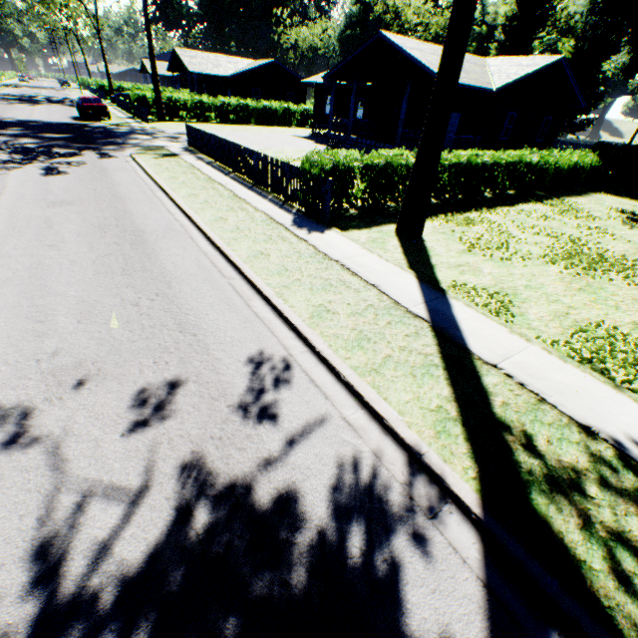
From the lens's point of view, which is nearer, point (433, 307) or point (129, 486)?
point (129, 486)

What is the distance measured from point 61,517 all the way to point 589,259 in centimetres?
1220

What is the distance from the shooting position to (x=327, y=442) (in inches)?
142

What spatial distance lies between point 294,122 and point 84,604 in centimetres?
4635

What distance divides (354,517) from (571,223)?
47.9 ft

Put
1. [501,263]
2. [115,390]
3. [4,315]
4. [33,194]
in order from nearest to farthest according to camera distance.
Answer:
[115,390], [4,315], [501,263], [33,194]

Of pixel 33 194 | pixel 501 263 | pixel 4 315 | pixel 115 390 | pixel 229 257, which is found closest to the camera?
pixel 115 390

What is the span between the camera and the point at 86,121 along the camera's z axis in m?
26.7

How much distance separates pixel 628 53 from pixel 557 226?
20.1 meters

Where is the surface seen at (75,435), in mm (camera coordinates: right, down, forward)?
(-2589, 1234, 3389)

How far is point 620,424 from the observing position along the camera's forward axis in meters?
4.05

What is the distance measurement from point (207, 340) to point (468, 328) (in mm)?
4350

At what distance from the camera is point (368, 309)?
5.78m

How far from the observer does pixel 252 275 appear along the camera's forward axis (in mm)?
6465

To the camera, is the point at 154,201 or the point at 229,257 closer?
the point at 229,257

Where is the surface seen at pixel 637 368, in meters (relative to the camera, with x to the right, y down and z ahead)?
(5.19, 0.80, 5.20)

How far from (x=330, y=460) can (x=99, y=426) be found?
8.40 feet

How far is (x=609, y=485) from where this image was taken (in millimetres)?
3324

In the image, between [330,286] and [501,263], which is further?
[501,263]

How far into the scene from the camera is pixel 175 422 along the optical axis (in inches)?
143

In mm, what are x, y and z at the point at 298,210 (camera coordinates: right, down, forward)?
(-669, -3539, 10438)

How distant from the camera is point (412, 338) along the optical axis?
16.9 feet

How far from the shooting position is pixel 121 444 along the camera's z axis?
335 centimetres
